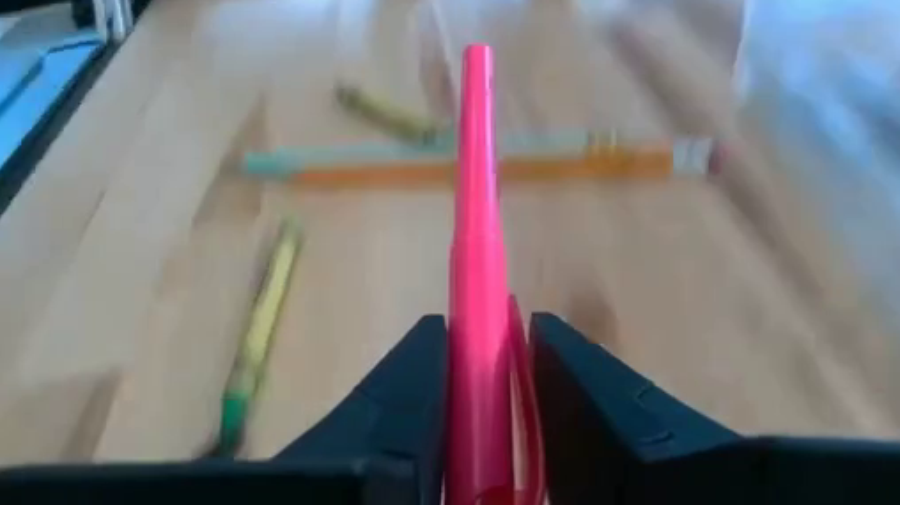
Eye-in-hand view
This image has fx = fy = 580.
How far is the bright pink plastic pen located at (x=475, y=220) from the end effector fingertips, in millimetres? Around 29 mm
